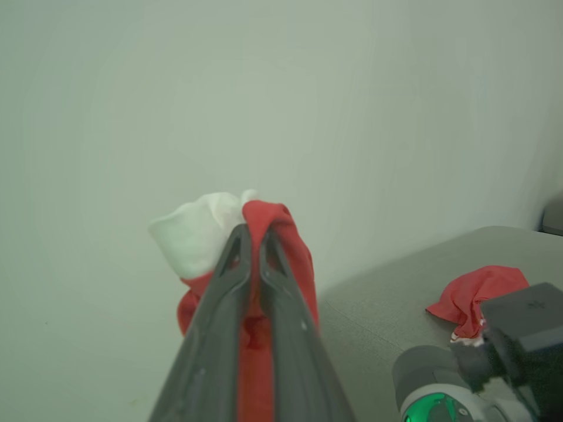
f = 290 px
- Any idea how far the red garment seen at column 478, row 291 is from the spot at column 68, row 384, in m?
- approximately 0.716 m
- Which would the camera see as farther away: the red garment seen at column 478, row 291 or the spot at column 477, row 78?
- the spot at column 477, row 78
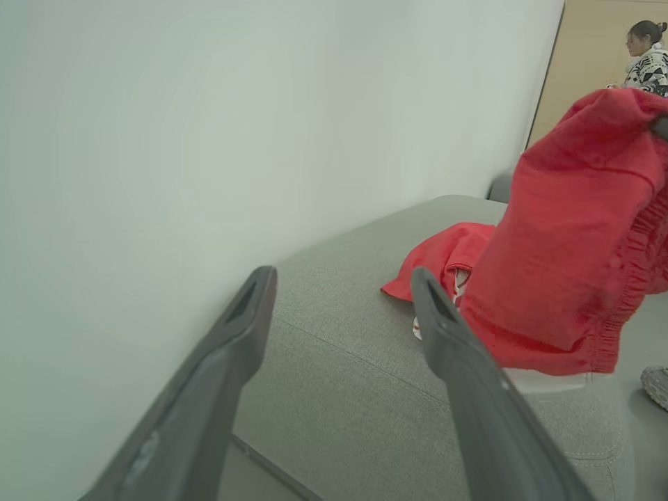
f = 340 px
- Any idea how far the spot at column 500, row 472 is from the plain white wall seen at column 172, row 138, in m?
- approximately 0.454 m
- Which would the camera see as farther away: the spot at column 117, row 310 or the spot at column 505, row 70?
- the spot at column 505, row 70
